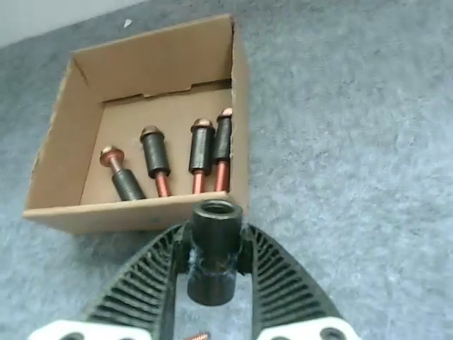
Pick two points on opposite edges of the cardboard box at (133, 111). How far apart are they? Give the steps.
True size ≈ 15.9 cm
Edges: (130, 38), (140, 229)
Size in the image = √((140 - 130)² + (229 - 38)²) = 191 px
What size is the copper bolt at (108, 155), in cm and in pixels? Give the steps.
True size ≈ 2.1 cm
Edges: (101, 151), (122, 164)
Size in the image = √((122 - 101)² + (164 - 151)²) = 25 px
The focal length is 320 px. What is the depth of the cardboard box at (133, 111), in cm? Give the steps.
Distance from the camera = focal length × true size / size in the image = 320 × 15.9 / 191 = 26.6 cm
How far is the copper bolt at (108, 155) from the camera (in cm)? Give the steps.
Distance from the camera = focal length × true size / size in the image = 320 × 2.1 / 25 = 26.9 cm
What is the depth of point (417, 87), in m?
0.239
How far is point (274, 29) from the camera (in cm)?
30.6
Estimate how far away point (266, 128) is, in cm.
26.0
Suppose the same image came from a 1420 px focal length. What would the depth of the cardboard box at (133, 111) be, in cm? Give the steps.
Distance from the camera = focal length × true size / size in the image = 1420 × 15.9 / 191 = 118.2 cm
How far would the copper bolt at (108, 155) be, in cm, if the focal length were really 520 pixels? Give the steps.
Distance from the camera = focal length × true size / size in the image = 520 × 2.1 / 25 = 43.7 cm
